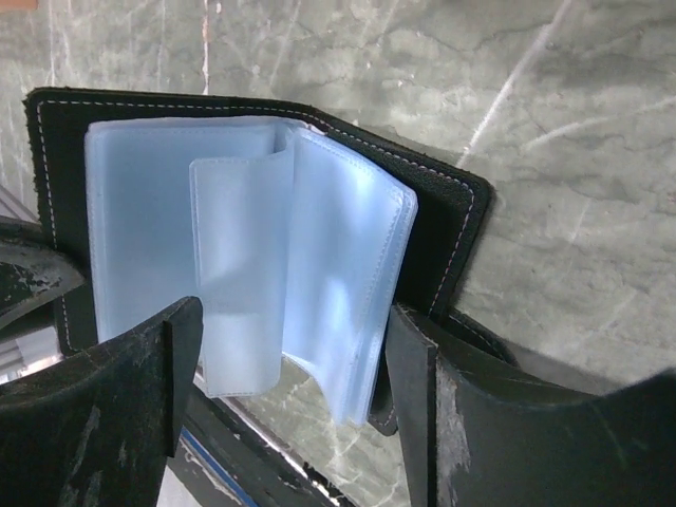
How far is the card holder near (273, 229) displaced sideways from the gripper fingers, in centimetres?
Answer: 0.6cm left
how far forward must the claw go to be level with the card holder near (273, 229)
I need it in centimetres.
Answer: 1.8cm
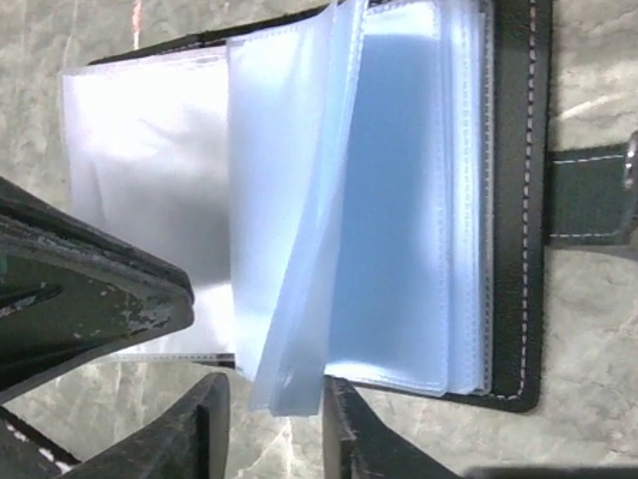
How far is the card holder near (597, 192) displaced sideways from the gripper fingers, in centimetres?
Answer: 7.2cm right
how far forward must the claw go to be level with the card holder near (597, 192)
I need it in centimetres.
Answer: 2.7cm
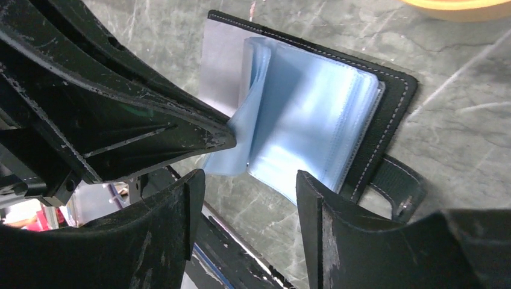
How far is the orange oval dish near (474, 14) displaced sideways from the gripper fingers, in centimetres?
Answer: 7.5cm right
